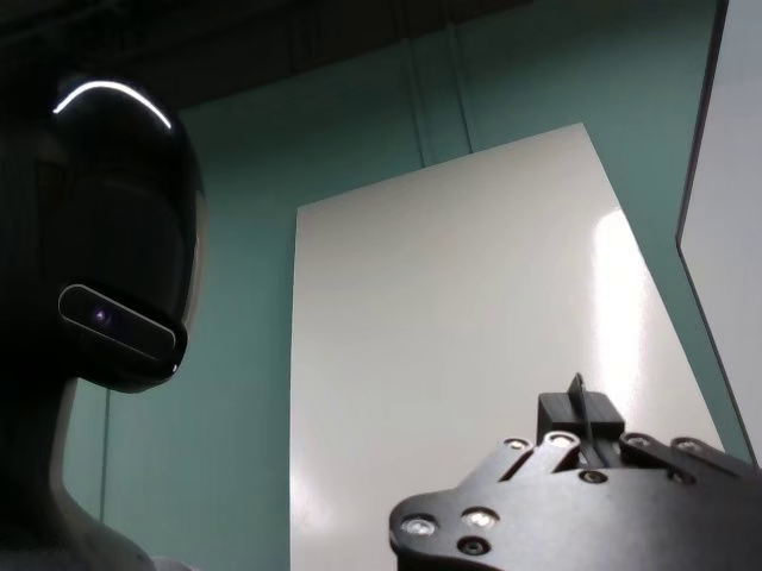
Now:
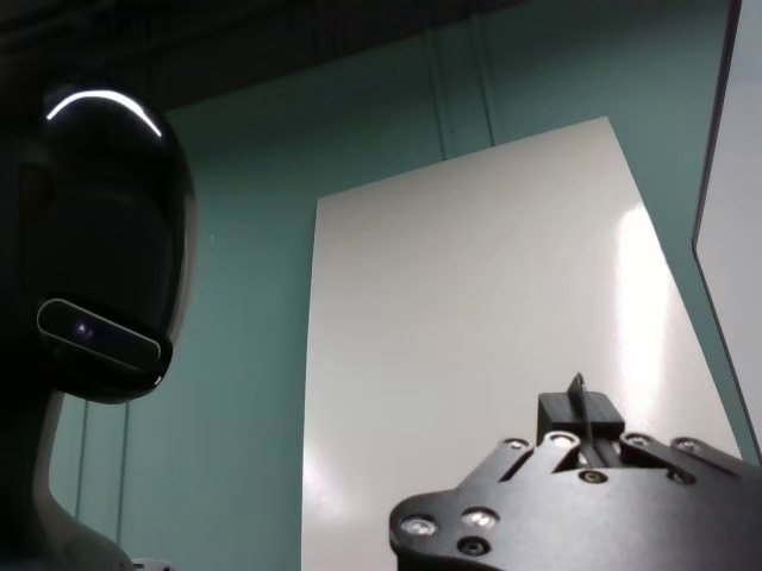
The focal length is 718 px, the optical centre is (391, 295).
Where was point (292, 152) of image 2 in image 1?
[271, 162]
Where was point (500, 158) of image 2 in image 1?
[479, 165]
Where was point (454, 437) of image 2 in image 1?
[441, 440]
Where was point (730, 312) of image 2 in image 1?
[716, 306]
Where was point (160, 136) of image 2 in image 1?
[169, 127]
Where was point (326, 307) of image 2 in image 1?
[310, 315]
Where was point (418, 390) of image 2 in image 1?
[404, 395]
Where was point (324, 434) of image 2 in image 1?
[310, 442]
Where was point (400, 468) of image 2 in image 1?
[388, 473]
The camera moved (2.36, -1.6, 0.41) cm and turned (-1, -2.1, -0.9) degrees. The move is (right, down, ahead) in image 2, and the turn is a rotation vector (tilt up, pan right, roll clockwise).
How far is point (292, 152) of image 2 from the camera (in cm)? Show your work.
In image 1: (271, 162)
Lens distortion: small
Without the rotation = (271, 162) rotated by (1, 2.1, 0.9) degrees = (300, 148)
Shift in x = 300 - 292 = 8 px, too small to triangulate
Estimated depth ≈ 223.5 cm
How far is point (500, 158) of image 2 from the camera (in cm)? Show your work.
In image 1: (479, 165)
Lens distortion: small
Without the rotation = (479, 165) rotated by (1, 2.1, 0.9) degrees = (508, 153)
Shift in x = 508 - 500 = 8 px, too small to triangulate
Estimated depth ≈ 192.4 cm
